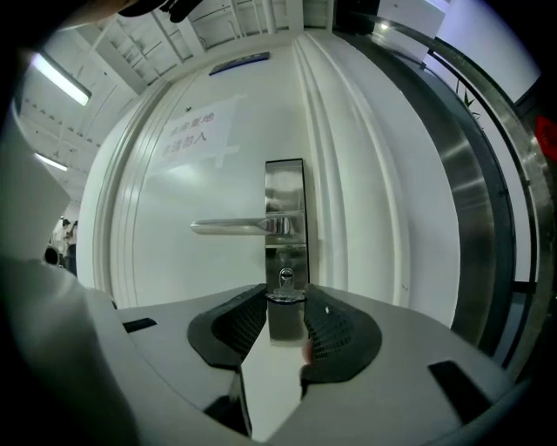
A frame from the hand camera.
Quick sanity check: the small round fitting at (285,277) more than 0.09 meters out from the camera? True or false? true
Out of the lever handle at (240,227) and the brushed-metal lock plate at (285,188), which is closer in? lever handle
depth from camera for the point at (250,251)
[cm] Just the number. 21.1
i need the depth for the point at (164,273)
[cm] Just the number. 23.2
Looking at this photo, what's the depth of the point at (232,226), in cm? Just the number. 16.2
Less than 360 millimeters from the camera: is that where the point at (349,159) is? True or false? true
